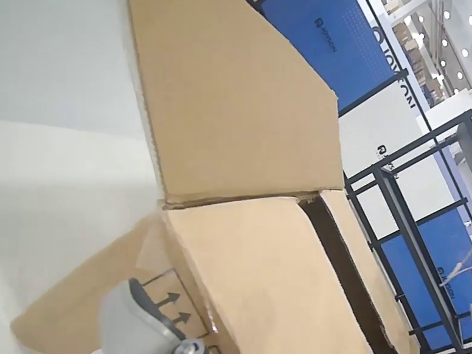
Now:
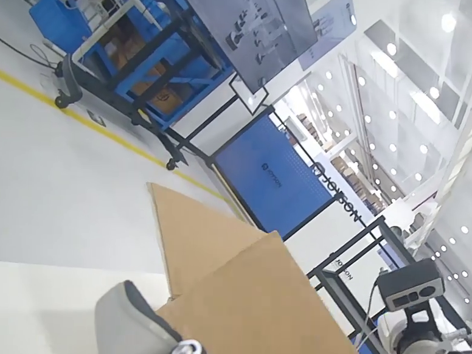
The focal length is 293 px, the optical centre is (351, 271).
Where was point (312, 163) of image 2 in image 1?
[376, 26]
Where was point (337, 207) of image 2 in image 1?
[395, 90]
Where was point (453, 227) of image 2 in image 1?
out of view
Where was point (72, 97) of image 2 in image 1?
out of view
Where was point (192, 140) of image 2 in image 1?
out of view
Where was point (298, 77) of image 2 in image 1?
out of view
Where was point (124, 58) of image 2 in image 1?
out of view
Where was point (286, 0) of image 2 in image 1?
out of view
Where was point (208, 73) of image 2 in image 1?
out of view
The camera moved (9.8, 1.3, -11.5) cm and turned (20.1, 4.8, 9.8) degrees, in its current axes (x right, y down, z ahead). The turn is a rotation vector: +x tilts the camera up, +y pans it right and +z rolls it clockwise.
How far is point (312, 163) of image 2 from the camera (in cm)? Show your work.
In image 1: (376, 26)
Lens distortion: too large to triangulate
Depth by eye ≈ 349.9 cm
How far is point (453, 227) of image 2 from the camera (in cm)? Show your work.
In image 1: out of view, so can't triangulate
Depth by eye ≈ 634.7 cm
